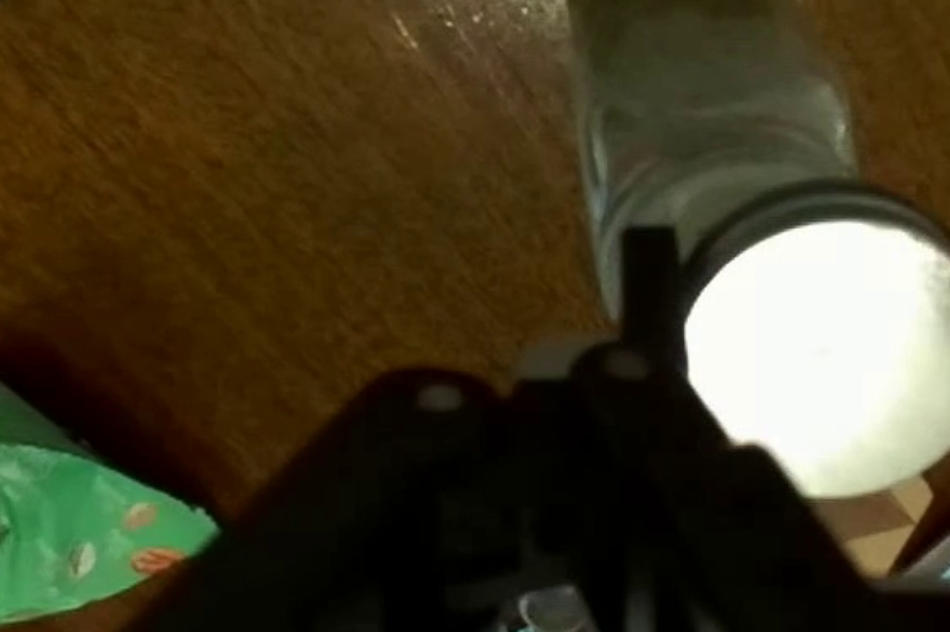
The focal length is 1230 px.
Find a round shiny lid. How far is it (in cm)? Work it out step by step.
Location: (836, 323)
Endpoints: (746, 213), (933, 462)
Apparent size = sqrt((933 - 746)^2 + (462 - 213)^2) = 311 px
True size: about 4.1 cm
Depth = focal length * true size / apparent size = 1230 * 4.1 / 311 = 16.2 cm
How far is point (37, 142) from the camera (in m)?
0.272
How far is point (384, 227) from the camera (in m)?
0.288
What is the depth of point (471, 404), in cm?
11.7
